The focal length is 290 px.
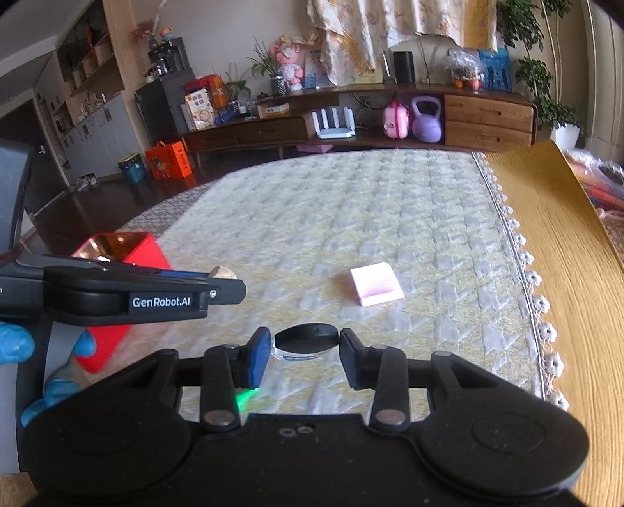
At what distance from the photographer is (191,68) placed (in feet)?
6.492

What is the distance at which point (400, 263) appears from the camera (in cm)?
29.5

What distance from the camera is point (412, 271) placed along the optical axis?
0.927 ft

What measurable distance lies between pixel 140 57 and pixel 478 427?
3.335m

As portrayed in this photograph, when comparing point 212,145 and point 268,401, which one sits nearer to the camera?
point 268,401

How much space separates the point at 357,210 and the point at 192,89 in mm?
2352

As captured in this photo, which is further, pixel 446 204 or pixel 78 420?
pixel 446 204

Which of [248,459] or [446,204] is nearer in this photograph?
[248,459]

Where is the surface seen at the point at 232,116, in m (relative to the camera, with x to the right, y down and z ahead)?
(-0.572, -1.157, 1.983)

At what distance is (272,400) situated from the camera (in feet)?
0.677

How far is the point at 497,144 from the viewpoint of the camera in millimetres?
1192

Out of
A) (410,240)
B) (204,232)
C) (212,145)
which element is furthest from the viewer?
(212,145)

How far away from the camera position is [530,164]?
0.391m

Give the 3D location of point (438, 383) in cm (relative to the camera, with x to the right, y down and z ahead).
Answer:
(3.9, 3.4, 7.4)

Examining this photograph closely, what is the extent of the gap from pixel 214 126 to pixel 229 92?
0.352 meters

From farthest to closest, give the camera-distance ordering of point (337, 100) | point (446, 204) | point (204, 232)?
point (337, 100) → point (204, 232) → point (446, 204)

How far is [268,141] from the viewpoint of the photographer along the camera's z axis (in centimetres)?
185.2

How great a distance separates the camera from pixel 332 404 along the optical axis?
0.196 m

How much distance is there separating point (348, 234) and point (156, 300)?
26.9 cm

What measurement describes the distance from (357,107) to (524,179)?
162.2 centimetres

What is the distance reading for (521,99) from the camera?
3.370 ft

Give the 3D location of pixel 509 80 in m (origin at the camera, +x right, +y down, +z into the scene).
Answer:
(1.187, -1.087, 1.113)

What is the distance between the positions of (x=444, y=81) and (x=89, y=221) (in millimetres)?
3049
